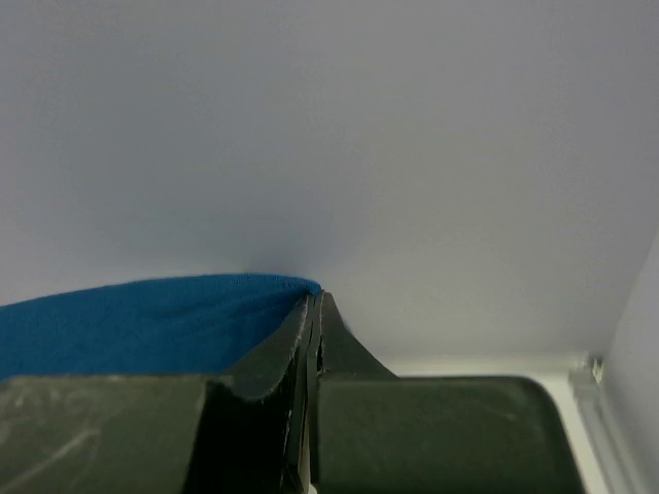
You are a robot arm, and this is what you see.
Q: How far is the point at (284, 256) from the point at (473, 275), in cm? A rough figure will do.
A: 27 centimetres
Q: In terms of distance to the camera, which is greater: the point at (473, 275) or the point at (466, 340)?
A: The point at (466, 340)
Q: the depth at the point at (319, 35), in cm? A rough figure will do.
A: 39 centimetres
